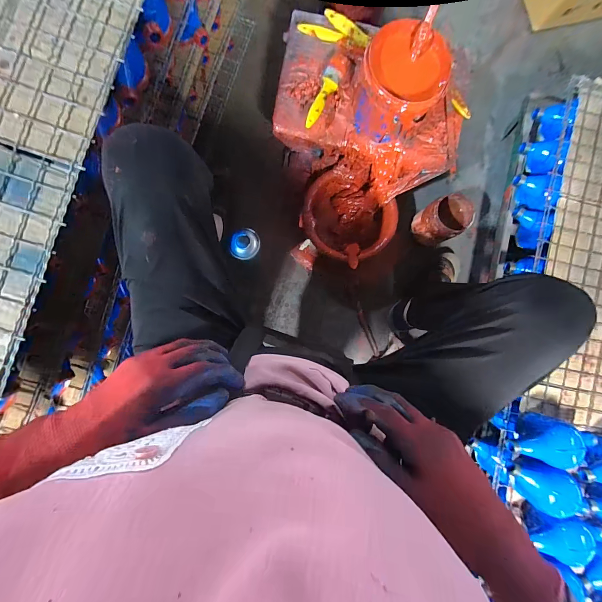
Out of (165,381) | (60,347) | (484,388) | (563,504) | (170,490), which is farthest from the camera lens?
(563,504)

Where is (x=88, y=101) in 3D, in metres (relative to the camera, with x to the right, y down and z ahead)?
(-0.269, -0.253, 0.379)

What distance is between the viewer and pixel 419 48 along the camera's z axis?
50.5 centimetres

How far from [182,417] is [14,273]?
29.9 centimetres

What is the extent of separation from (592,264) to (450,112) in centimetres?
43.4

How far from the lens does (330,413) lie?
0.290 meters

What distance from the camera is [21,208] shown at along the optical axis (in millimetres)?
363

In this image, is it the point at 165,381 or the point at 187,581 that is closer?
the point at 187,581

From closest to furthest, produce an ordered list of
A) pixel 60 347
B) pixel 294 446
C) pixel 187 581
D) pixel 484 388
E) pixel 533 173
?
1. pixel 187 581
2. pixel 294 446
3. pixel 484 388
4. pixel 60 347
5. pixel 533 173

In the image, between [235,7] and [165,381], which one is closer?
[165,381]

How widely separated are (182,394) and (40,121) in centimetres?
39.8

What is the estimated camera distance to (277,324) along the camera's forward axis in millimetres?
770

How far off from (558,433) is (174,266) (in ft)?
2.272

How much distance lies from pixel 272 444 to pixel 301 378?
102 mm

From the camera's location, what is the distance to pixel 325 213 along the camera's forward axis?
0.762m

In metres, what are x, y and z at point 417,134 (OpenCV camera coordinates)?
(0.240, -0.343, 0.617)

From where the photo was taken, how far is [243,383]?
297 mm

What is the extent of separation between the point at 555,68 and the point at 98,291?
1293 millimetres

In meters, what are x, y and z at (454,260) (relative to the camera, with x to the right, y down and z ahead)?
(0.398, -0.105, 0.772)

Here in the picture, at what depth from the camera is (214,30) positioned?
0.649 metres

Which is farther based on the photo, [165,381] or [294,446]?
[165,381]

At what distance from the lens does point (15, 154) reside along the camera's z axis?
36.4 cm

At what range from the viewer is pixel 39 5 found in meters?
0.377
